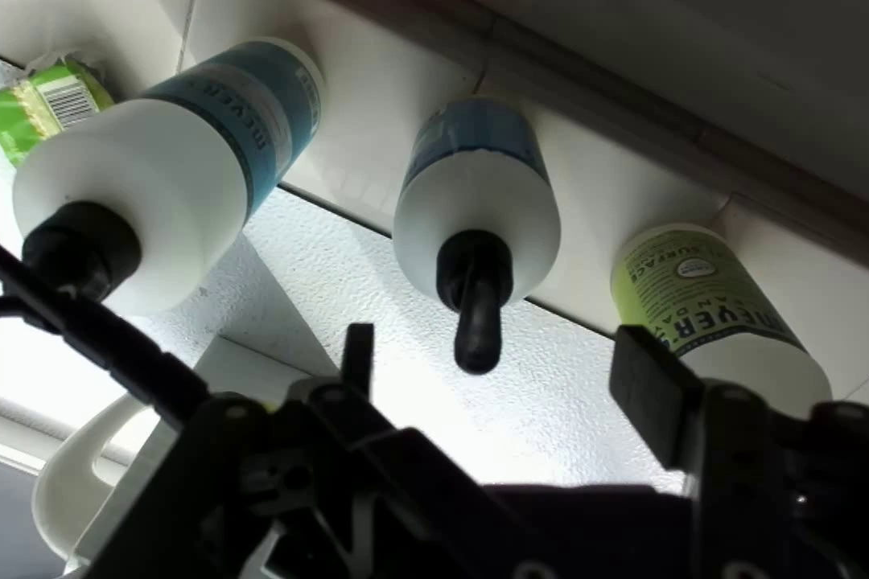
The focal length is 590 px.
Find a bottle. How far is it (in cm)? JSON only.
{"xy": [139, 190], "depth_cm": 17.2}
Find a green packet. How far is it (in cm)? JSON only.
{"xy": [32, 109], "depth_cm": 32.5}
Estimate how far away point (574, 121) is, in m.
0.316
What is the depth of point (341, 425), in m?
0.110
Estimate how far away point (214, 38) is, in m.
0.316
